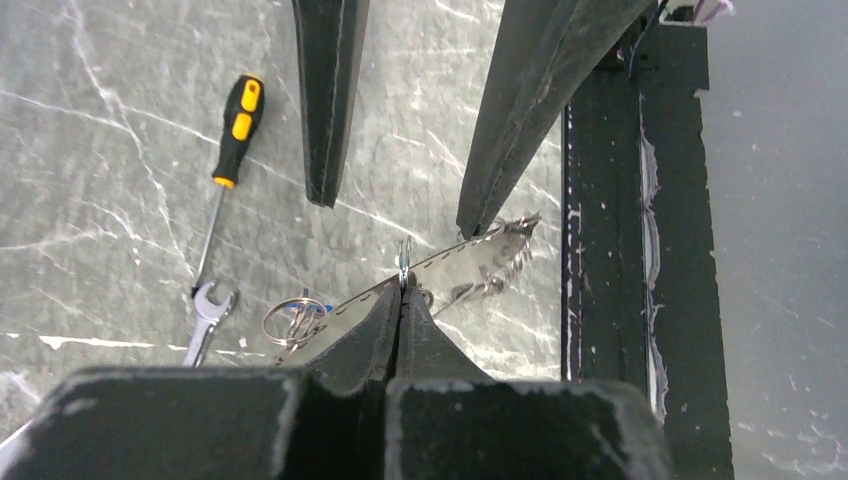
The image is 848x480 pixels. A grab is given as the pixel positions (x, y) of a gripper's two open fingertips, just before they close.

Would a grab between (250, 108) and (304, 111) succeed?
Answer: No

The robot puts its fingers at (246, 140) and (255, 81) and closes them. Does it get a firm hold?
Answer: No

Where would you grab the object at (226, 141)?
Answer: [[218, 132], [266, 140]]

